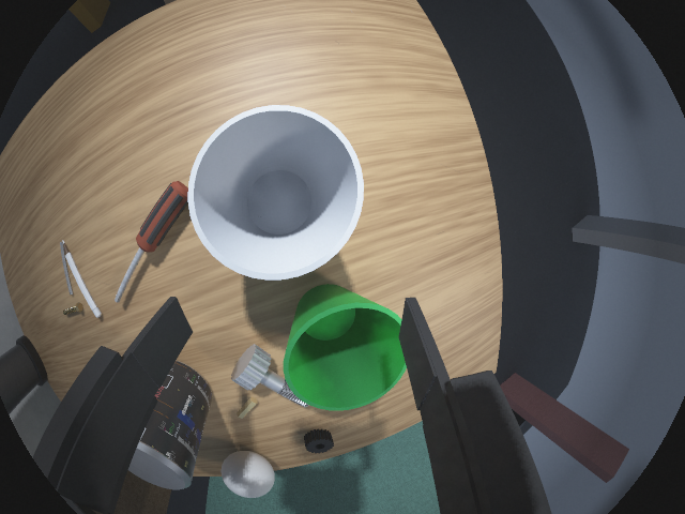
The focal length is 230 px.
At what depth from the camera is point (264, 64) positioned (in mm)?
146

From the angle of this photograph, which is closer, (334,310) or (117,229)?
(334,310)

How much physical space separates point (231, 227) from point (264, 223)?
0.159ft

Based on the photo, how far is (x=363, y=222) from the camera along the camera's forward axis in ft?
0.631

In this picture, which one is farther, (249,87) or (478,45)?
(478,45)

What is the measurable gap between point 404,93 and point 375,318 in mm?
210

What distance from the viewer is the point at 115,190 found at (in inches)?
5.11

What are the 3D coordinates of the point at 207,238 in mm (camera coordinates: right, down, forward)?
(-60, -8, 89)

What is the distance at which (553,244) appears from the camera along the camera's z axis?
4.789 feet

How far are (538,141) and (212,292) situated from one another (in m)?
2.279

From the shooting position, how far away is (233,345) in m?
0.181

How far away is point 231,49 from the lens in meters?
0.134

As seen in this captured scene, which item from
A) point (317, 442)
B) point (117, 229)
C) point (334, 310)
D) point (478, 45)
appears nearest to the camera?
point (334, 310)

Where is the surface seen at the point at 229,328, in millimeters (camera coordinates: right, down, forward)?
(-99, 62, 178)

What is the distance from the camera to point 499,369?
4.925 feet

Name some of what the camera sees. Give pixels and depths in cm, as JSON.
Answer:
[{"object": "can", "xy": [173, 429], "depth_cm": 9.9}, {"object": "cup", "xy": [275, 192], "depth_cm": 16.7}, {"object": "bolt", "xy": [257, 369], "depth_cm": 15.5}, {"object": "screwdriver", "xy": [157, 226], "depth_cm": 13.2}, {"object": "gear", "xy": [318, 438], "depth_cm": 20.6}, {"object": "pencil", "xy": [85, 287], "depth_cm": 12.6}]

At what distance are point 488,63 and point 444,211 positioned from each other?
189.1 cm

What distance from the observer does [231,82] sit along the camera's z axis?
5.63 inches
